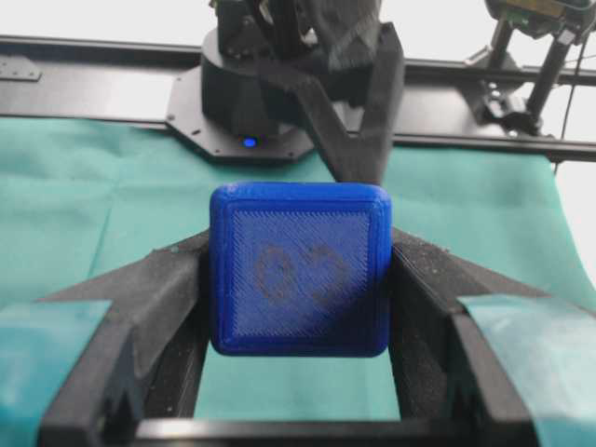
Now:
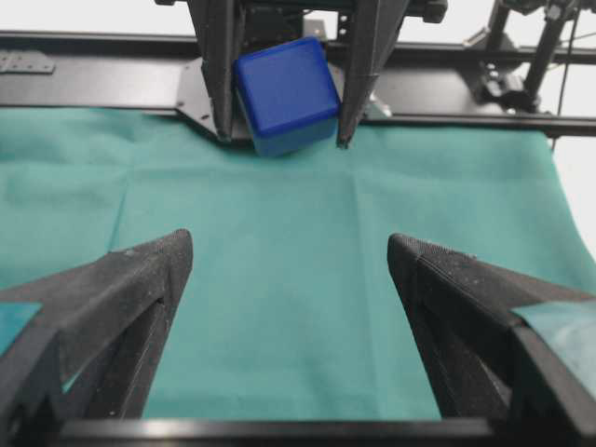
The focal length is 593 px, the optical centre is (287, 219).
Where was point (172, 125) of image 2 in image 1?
[161, 139]
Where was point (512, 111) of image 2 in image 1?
[514, 133]
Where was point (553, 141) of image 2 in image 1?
[556, 165]
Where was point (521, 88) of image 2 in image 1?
[523, 109]
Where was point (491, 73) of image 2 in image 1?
[492, 92]
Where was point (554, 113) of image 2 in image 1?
[557, 136]
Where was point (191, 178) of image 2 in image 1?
[180, 196]
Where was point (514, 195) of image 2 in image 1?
[516, 222]
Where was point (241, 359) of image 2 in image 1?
[228, 396]
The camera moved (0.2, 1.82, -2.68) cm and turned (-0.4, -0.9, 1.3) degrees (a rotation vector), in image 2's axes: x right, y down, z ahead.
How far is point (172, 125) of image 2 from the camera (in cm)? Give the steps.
In image 1: (161, 139)
Lens distortion: small
With the camera's turn undone = (161, 139) rotated by (0.4, 0.9, -1.3) degrees = (169, 138)
Disparity in y = 138 - 125 = 13 px
Pixels from centre = 138 - 219 = -81 px
Depth = (focal length * move down - pixels from centre * move ahead) / disparity = (593 * 1.82 - (-81) * (-2.68)) / 13 = (1079.26 - 217.08) / 13 = 862.18 / 13 = 66.3 cm
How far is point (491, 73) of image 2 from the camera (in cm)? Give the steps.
In image 1: (492, 92)
Lens distortion: small
With the camera's turn undone = (492, 92) rotated by (0.4, 0.9, -1.3) degrees = (500, 82)
Disparity in x = 500 - 491 = 9 px, too small to triangulate
Estimated depth ≈ 77.7 cm
